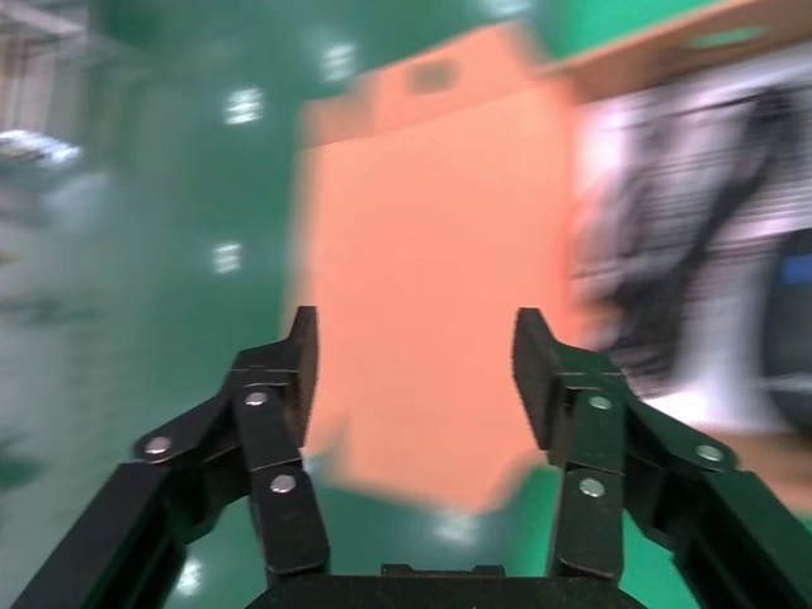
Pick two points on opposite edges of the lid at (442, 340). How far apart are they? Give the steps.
Actual span ~ 37.4 cm
Edge pixels: (430, 51), (450, 508)
Span in the image = sqrt((450 - 430)**2 + (508 - 51)**2) = 457 px
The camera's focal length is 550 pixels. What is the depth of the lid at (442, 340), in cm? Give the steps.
Distance from the camera = focal length * actual span / span in the image = 550 * 37.4 / 457 = 45.0 cm
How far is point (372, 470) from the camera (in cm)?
44.4
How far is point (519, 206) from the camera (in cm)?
40.4
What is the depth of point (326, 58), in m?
0.602
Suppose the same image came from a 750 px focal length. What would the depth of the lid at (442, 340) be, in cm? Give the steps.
Distance from the camera = focal length * actual span / span in the image = 750 * 37.4 / 457 = 61.4 cm
